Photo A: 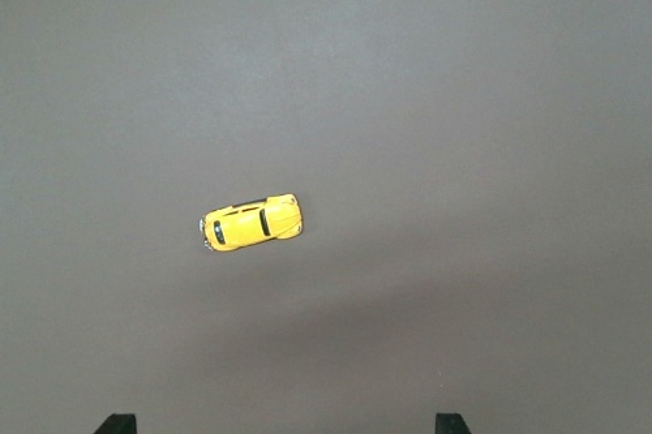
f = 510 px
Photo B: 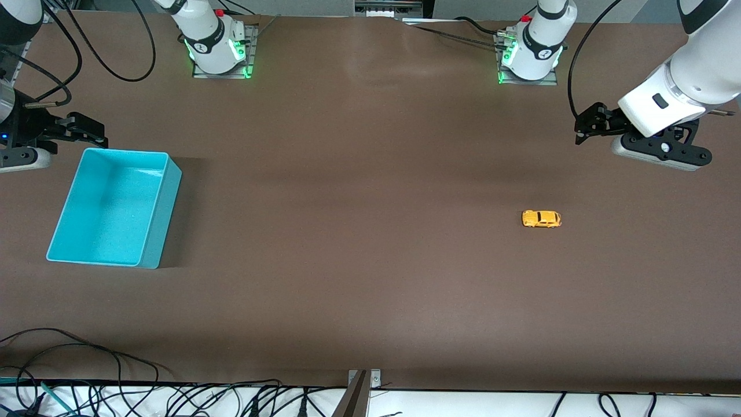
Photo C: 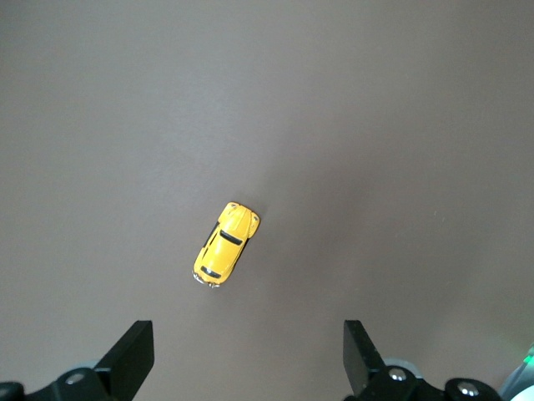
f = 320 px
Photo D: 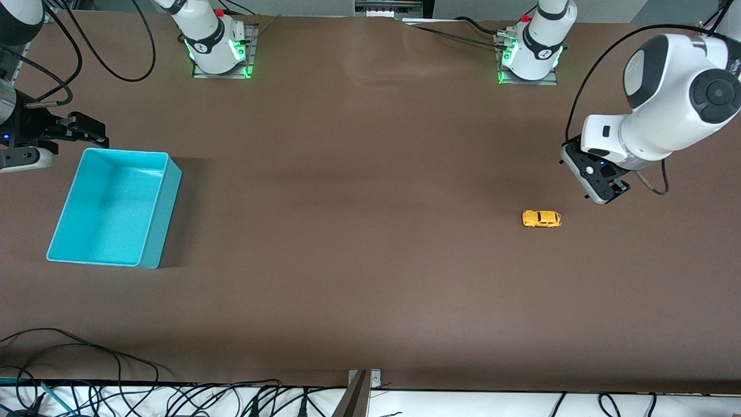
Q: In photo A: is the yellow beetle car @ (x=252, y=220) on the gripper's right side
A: no
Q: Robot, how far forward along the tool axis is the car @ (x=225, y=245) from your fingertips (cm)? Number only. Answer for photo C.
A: 22.3
